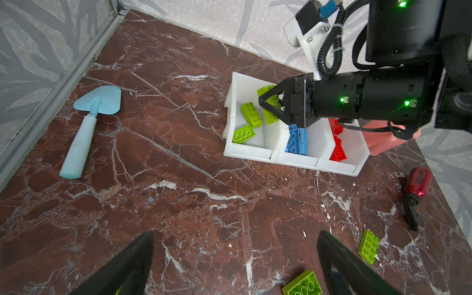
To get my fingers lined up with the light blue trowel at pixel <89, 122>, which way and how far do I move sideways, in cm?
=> 25 centimeters left
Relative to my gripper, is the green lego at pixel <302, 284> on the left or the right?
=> right
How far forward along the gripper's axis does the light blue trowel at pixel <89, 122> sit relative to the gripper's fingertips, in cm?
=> 22 centimeters
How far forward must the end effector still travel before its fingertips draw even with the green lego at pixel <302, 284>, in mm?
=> 100 millimeters
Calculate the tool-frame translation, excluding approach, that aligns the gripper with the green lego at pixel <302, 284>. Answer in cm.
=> 12 centimeters right / 25 centimeters down
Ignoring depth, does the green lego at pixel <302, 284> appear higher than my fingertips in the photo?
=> no
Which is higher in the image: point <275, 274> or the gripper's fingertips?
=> the gripper's fingertips
